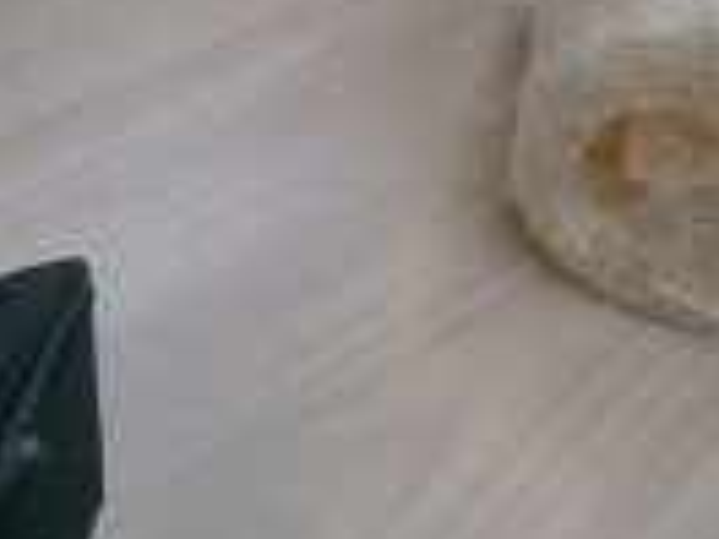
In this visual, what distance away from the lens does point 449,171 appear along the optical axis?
0.21 metres

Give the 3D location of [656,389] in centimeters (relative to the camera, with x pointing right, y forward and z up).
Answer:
(5.0, 20.0, -2.0)

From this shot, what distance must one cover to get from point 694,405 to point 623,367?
0.046ft

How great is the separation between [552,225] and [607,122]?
0.03m

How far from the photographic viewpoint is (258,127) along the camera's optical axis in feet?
0.65

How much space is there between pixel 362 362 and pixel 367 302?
1.1 centimetres

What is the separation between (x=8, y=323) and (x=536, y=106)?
0.11 meters

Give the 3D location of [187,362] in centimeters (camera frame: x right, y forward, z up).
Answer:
(-2.5, 17.3, -1.4)

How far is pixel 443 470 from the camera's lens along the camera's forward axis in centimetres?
17.9

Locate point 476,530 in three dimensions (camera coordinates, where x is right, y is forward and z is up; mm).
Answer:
(17, 176, -39)

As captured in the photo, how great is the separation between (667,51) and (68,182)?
9.0cm

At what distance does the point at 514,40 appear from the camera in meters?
0.23

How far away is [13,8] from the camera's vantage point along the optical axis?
0.630 feet

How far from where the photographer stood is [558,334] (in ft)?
0.65

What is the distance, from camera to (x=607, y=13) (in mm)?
170

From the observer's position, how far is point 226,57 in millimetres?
203

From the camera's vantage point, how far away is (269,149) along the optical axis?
19.7 centimetres
